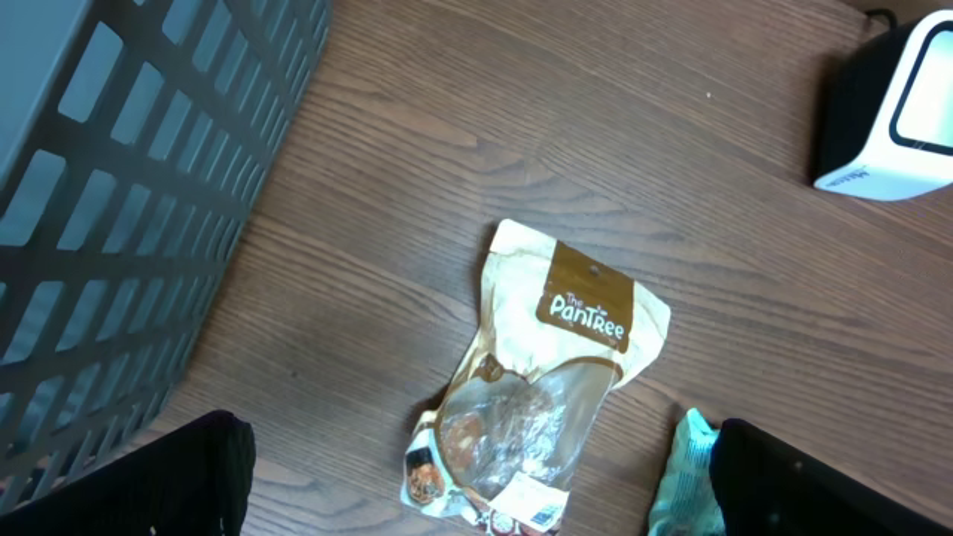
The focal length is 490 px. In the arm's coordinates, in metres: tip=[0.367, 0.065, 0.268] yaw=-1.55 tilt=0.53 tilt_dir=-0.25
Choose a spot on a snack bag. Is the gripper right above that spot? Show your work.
Snack bag: pixel (574, 322)
Where the gripper would land: (421, 332)
Error right in the image ~ 0.101 m
Error up in the image ~ 0.010 m
Image right, in the arm's axes = (cos(yaw), sin(yaw)) = (cos(-1.55), sin(-1.55)) = (0.021, -1.000)
Image up, in the arm's axes = (-sin(yaw), cos(yaw)) = (1.000, 0.021)
Move = error right * image right + error up * image up = 0.101 * (0.021, -1.000) + 0.010 * (1.000, 0.021) = (0.012, -0.101) m
Target = tip + move = (0.367, 0.065) + (0.012, -0.101) = (0.379, -0.036) m
Length of the move = sqrt(0.012**2 + (-0.101)**2) = 0.102 m
Lined up (within 0.02 m)? 0.102 >= 0.02, so no
